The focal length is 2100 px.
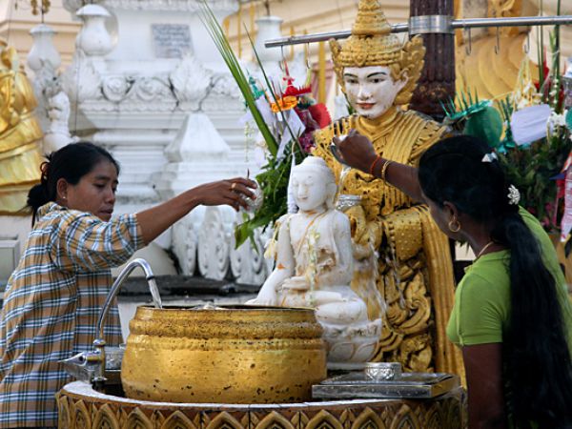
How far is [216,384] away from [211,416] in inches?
6.5

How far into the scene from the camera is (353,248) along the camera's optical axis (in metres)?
6.77

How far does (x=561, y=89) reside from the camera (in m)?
8.21

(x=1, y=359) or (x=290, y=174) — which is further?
(x=290, y=174)

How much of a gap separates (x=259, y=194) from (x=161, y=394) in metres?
1.24

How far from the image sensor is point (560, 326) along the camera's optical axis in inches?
189

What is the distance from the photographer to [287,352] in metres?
4.98

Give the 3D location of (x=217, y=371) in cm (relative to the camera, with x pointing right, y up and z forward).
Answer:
(-16, -37, 491)

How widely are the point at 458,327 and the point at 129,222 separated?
4.67ft

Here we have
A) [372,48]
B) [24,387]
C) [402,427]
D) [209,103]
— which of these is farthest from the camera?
[209,103]

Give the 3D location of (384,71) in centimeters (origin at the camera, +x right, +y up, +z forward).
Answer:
(34, 49, 726)

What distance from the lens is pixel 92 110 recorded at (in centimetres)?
1389

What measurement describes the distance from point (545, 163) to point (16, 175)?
20.6 ft

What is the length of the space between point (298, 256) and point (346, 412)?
5.65 feet

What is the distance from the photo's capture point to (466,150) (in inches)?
196

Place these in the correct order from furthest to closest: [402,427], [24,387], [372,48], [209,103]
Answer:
[209,103] → [372,48] → [24,387] → [402,427]

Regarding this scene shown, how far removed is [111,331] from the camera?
20.9ft

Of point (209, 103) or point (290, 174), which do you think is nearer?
point (290, 174)

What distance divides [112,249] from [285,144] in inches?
82.3

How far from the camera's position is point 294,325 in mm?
5056

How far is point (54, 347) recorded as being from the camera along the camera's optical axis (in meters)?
6.17

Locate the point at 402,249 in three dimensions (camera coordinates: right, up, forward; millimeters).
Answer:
(405, -121, 7288)
